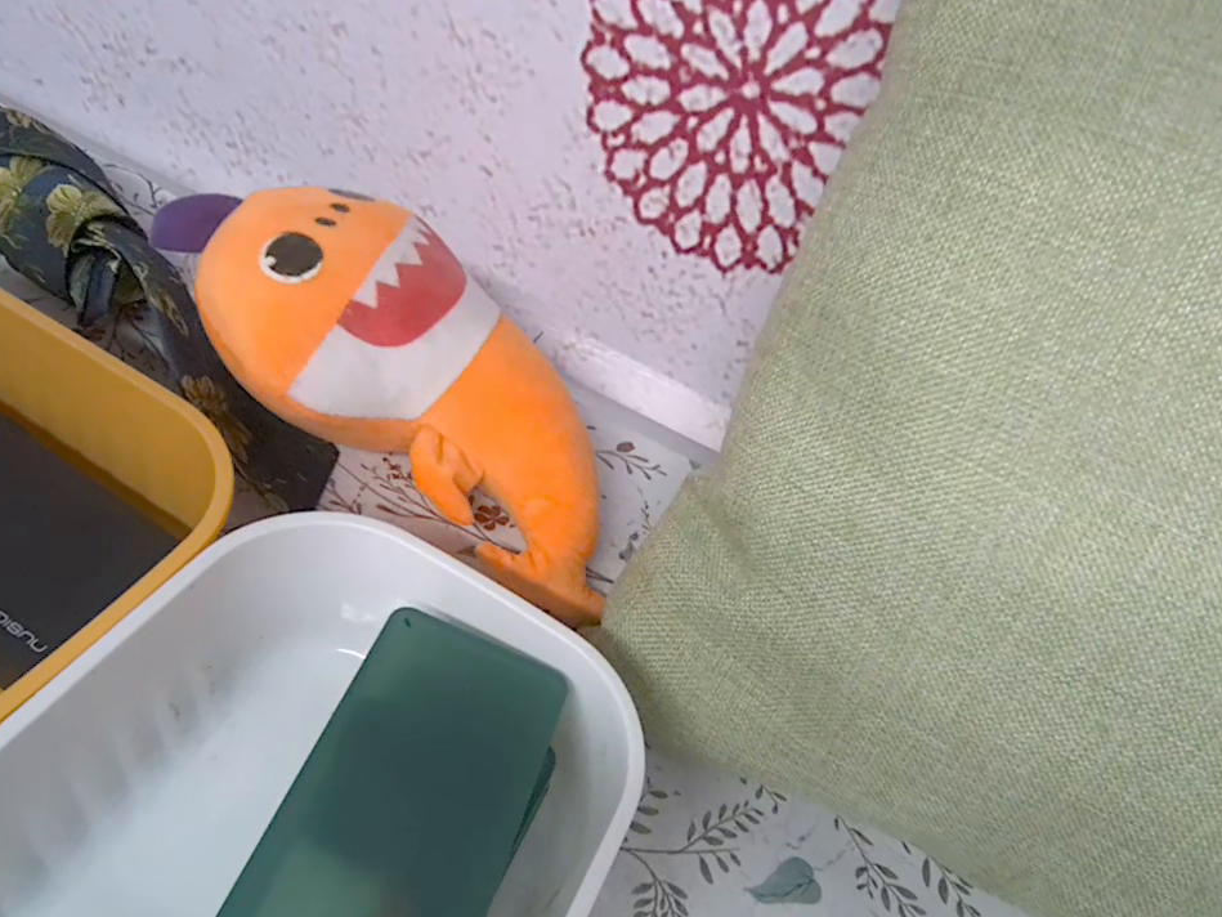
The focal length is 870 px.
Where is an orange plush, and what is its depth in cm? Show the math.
Pixel: (354, 327)
Edge pixels: (191, 199), (597, 502)
Size in the image = sqrt((597 - 191)^2 + (502 - 199)^2) = 507 px
Physical size: about 21.2 cm
Distance from the camera = focal length * physical size / size in the image = 870 * 21.2 / 507 = 36.4 cm
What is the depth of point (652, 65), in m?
0.43
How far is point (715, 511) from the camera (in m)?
0.35
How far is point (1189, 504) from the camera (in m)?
0.27
